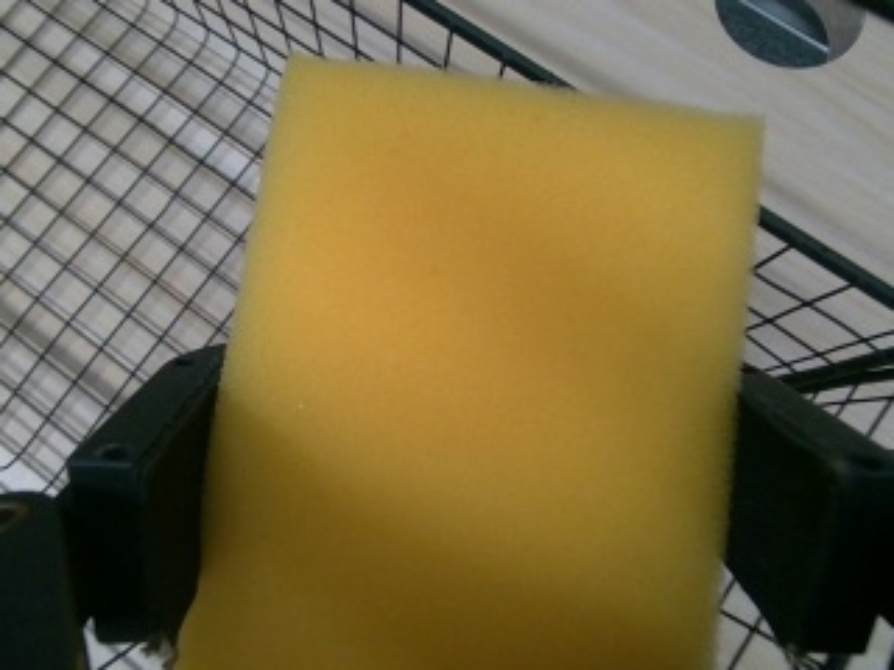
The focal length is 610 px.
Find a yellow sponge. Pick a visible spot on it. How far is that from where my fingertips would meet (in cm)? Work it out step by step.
Where the fingertips would meet: pixel (440, 370), depth ≈ 11.2 cm
Yellow sponge: pixel (465, 495), depth ≈ 7.1 cm
Forward = object depth - fingertip depth = 7.1 - 11.2 = -4.1 cm
Right of the fingertips ≈ 0.0 cm
Down from the fingertips ≈ 1.2 cm
Total distance = √(forward² + right² + down²) = √((-4.1)² + 0.0² + 1.2²) = 4.3 cm
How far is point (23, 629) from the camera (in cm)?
4.7
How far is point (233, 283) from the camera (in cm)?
18.5
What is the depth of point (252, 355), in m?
0.074
